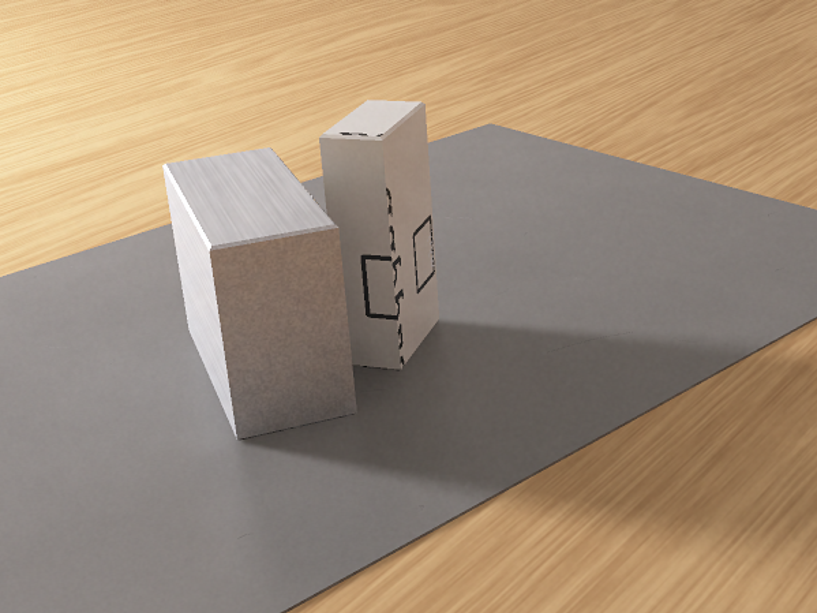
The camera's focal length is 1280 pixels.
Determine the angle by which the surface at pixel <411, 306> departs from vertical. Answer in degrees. 0
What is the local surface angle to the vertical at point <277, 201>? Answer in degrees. 90
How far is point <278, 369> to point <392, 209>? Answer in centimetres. 5.3
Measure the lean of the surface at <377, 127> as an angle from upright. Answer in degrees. 89
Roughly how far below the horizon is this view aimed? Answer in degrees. 24
